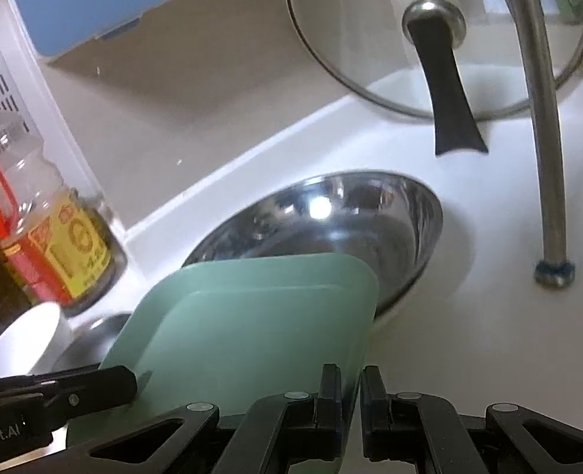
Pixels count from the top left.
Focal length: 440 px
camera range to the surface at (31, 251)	440 mm
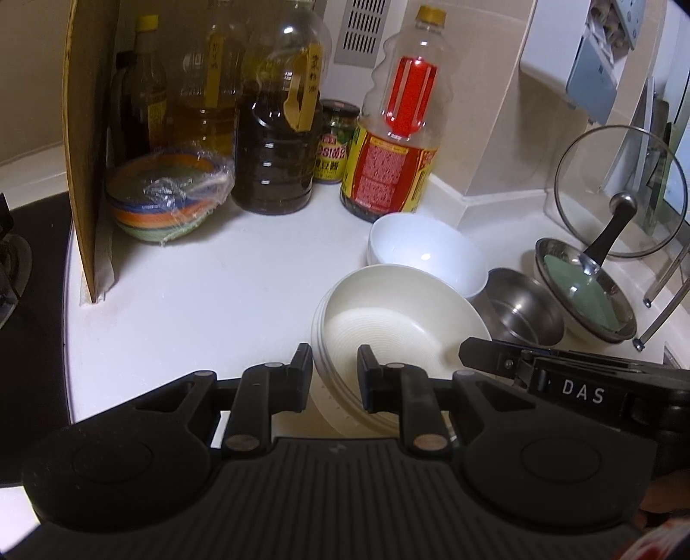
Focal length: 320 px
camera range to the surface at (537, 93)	350 mm
